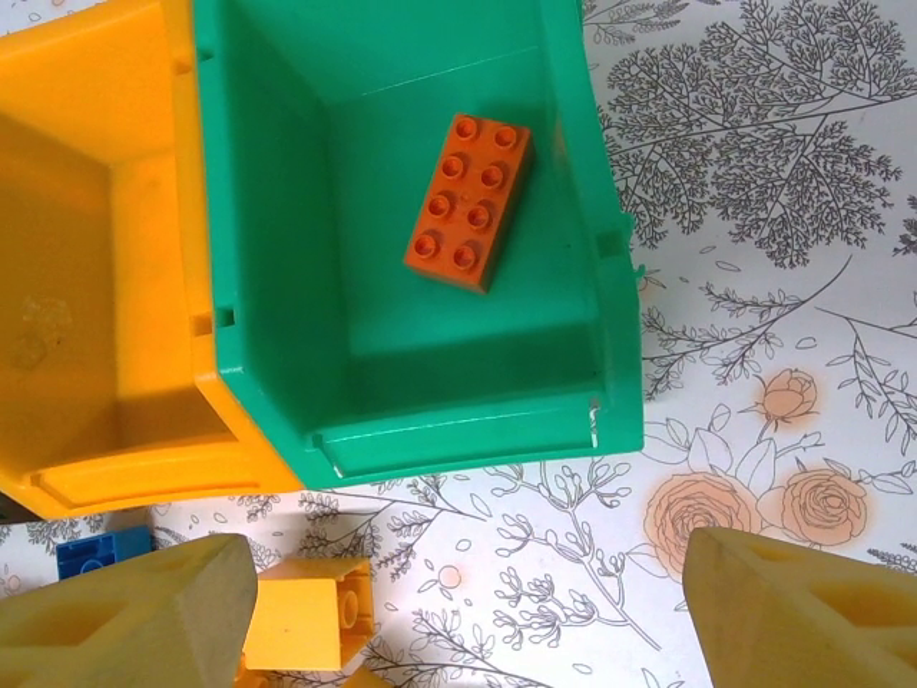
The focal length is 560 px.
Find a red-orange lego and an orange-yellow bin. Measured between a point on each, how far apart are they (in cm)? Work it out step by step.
Red-orange lego: pixel (482, 165), depth: about 21.5 cm
Orange-yellow bin: pixel (119, 414), depth: about 25.9 cm
Difference across the image: about 19.6 cm
Depth difference = 25.9 - 21.5 = 4.4 cm
Straight-line distance = sqrt(difference across the image^2 + depth difference^2) = sqrt(19.6^2 + 4.4^2) = 20.1 cm
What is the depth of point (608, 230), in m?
0.145
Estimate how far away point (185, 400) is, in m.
0.254
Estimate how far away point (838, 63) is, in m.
0.209
